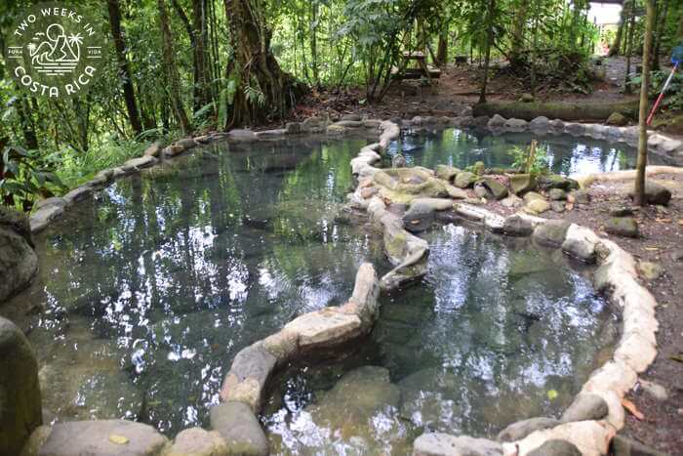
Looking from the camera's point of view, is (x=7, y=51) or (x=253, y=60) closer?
(x=7, y=51)

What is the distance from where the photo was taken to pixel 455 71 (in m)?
15.1

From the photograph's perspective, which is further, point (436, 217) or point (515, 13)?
point (515, 13)

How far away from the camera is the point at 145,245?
4863 mm

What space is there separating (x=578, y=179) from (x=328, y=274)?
3.58m

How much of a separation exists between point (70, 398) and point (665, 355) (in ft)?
11.3

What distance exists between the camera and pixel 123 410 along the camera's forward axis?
2734 millimetres

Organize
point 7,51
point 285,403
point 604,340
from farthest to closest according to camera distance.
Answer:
point 7,51
point 604,340
point 285,403

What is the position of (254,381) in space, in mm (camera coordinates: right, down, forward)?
(-486, 853, 2730)

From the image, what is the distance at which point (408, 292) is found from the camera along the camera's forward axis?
397 centimetres

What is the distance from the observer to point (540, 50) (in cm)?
1332

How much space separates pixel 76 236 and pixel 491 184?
4588 mm

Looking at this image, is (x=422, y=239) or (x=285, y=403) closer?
(x=285, y=403)

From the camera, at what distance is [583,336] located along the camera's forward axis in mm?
3375

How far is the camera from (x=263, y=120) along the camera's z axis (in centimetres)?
1045

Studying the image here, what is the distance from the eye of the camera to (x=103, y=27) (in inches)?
338

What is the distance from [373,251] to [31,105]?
23.1 feet

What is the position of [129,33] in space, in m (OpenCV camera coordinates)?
(-3.79, -3.47, 8.77)

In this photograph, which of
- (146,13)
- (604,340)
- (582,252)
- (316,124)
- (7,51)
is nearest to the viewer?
(604,340)

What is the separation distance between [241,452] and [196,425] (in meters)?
0.51

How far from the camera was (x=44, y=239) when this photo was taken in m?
5.01

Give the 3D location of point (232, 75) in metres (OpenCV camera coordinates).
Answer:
(-2.17, -3.04, 9.80)

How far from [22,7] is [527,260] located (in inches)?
250
